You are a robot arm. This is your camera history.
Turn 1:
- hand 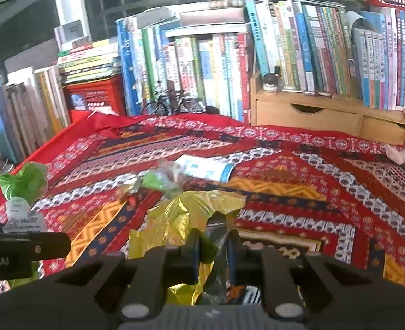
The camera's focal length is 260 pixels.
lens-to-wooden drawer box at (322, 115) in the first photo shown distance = 54.0 centimeters
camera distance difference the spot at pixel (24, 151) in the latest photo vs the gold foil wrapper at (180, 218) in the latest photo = 46.6 centimeters
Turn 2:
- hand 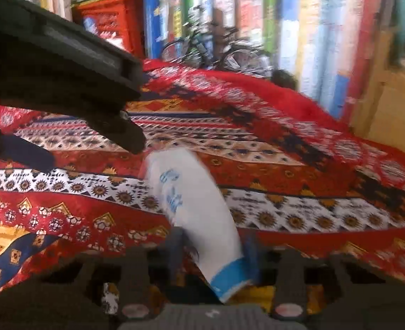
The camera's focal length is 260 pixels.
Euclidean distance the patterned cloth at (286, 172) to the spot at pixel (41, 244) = 21.9 centimeters
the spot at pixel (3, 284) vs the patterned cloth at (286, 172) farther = The patterned cloth at (286, 172)
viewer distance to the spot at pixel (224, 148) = 25.6 centimeters
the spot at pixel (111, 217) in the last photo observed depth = 19.5 centimeters
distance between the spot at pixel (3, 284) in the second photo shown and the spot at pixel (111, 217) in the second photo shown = 11.2 centimeters
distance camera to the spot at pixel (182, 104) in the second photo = 32.7 centimeters
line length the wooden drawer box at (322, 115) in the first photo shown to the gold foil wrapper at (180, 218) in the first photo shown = 50.0 centimeters
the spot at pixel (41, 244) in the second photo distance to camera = 17.6 centimeters
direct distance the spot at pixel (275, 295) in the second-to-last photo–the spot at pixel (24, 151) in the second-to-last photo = 76.5 centimeters
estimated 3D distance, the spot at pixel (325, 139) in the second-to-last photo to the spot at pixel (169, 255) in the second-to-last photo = 54.5 centimeters
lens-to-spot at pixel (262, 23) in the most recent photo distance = 30.9 centimeters
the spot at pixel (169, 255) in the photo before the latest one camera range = 9.2 centimeters
